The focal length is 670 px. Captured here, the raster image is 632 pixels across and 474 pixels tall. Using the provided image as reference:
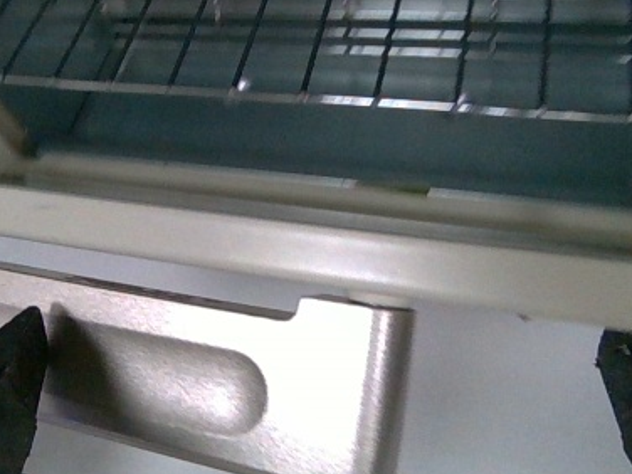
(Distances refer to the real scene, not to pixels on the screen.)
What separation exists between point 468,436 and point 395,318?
160 mm

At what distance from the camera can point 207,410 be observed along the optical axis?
3.75 inches

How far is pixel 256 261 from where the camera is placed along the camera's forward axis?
0.09 m

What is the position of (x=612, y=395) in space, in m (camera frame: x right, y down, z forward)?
(0.044, 0.023, 0.105)

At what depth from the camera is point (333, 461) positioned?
9.1 centimetres

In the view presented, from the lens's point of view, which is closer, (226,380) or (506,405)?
(226,380)

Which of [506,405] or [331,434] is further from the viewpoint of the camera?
[506,405]

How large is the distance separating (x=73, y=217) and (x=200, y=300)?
0.075ft

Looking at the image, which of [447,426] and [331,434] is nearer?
[331,434]

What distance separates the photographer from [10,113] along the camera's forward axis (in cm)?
23.1

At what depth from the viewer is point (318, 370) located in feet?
0.31

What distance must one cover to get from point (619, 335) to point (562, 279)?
23 millimetres

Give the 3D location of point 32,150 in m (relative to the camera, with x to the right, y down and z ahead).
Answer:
(-0.104, -0.032, 0.236)

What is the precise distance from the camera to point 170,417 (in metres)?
0.10

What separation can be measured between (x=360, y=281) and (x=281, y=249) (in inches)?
0.45

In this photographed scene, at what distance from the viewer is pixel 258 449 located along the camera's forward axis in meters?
0.09

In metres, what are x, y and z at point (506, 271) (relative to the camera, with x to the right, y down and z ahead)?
(0.024, 0.004, 0.087)

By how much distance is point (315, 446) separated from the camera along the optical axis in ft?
0.30

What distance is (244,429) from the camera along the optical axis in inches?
3.70
